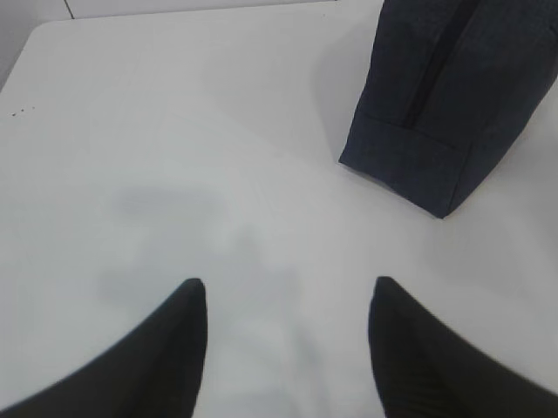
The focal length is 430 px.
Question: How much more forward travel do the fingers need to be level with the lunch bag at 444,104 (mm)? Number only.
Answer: 168

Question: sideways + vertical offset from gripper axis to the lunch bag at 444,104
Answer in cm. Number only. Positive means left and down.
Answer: -9.7, -3.3

